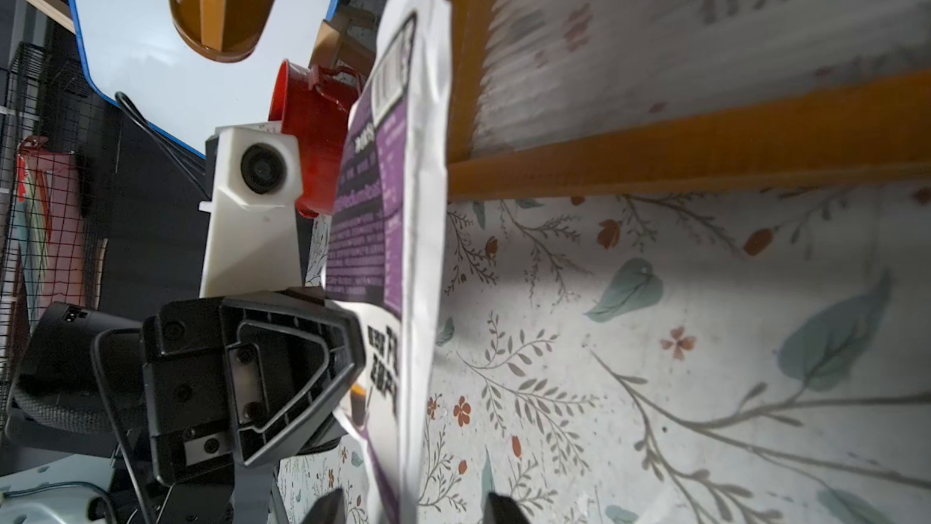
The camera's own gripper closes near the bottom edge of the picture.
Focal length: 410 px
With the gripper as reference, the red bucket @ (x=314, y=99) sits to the left.
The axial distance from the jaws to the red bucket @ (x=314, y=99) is 216 millimetres.
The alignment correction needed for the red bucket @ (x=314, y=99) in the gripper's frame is 69 millimetres left and 72 millimetres up.
